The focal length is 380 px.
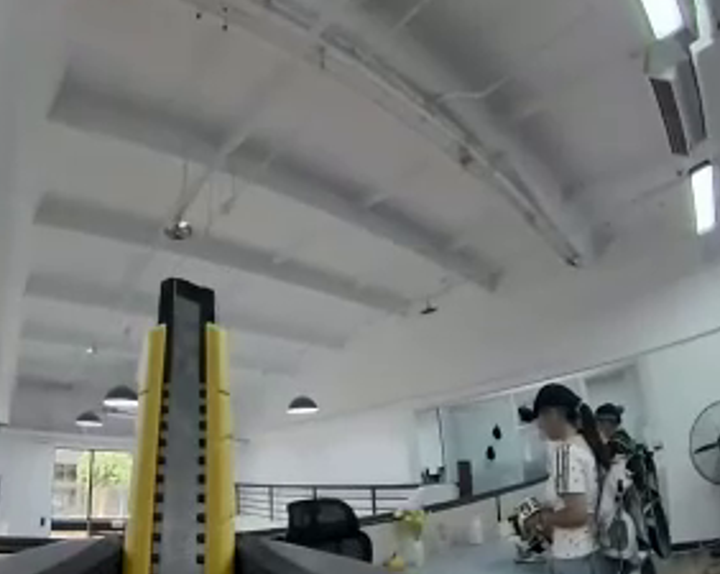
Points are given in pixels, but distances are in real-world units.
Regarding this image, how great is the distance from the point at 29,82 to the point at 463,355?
612.7 cm

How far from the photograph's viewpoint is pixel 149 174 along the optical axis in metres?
3.027

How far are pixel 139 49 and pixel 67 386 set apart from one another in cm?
586.2

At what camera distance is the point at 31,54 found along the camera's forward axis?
5.445ft

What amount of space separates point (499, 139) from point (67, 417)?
700.6cm

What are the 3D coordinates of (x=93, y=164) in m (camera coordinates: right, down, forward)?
(-2.122, -1.155, 2.718)

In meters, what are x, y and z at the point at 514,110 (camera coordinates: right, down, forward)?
(1.195, -1.285, 2.998)

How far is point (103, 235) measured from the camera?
3.290 meters

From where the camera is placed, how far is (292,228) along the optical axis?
14.239 ft

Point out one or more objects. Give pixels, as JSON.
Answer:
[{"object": "knife", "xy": [172, 460]}]

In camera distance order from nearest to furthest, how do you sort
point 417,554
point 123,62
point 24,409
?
point 417,554
point 123,62
point 24,409

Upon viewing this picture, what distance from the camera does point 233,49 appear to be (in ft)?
7.365

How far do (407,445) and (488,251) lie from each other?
10.306 ft

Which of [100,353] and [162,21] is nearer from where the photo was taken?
[162,21]

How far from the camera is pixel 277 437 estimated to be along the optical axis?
6.774 m

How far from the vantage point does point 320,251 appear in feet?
16.107

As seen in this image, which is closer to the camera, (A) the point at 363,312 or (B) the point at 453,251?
(B) the point at 453,251

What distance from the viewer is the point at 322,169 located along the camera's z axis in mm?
3486
